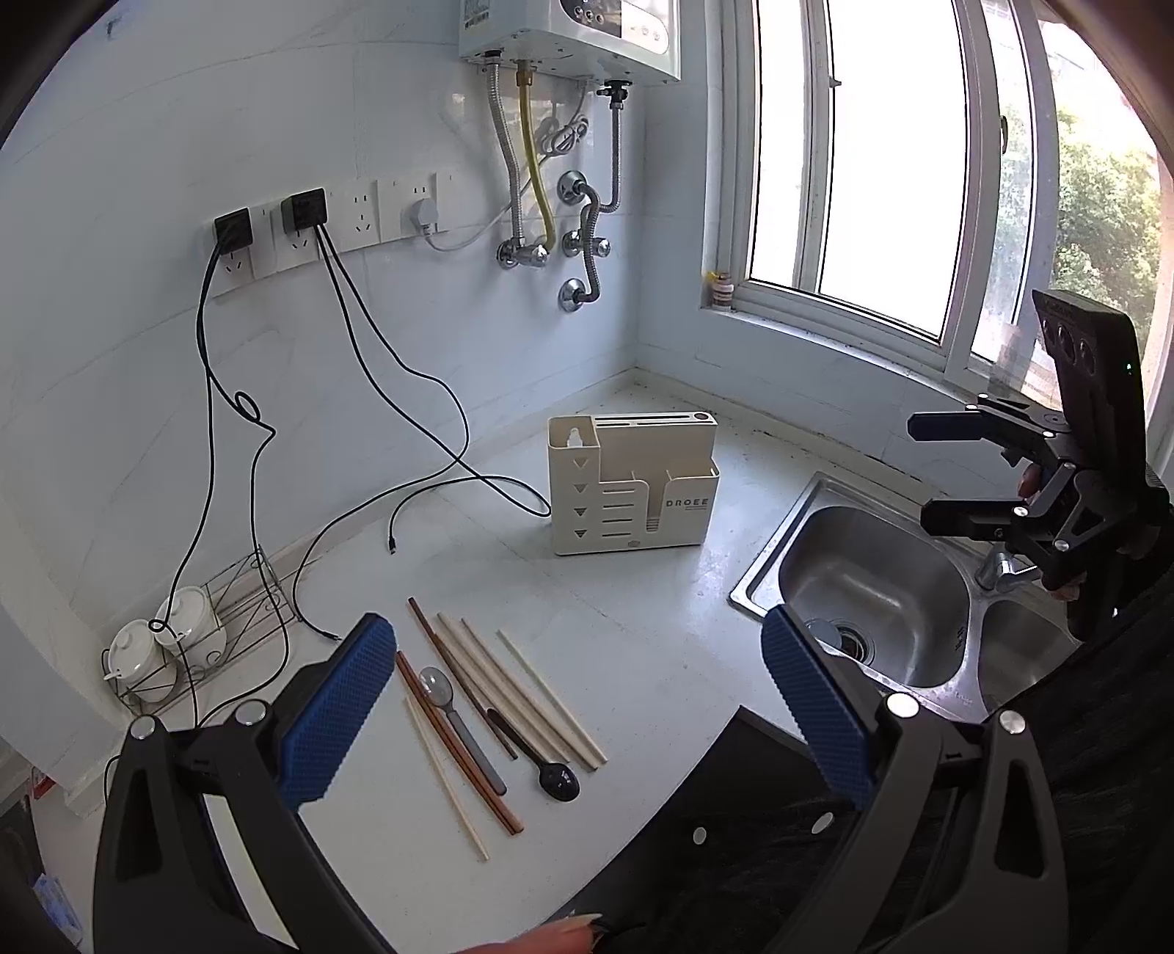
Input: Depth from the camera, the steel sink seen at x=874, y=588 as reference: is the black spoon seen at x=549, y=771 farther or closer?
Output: closer
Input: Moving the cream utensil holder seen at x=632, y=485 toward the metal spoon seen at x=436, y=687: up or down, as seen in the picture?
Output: down
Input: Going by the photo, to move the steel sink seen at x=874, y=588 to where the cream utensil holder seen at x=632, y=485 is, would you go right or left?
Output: left
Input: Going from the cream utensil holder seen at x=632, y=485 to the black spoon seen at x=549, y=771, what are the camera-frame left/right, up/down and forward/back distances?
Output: 0.090 m to the left, then 0.268 m down, then 0.173 m back
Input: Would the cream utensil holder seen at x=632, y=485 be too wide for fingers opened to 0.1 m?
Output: yes
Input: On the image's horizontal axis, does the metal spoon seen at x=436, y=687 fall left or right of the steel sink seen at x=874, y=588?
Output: left
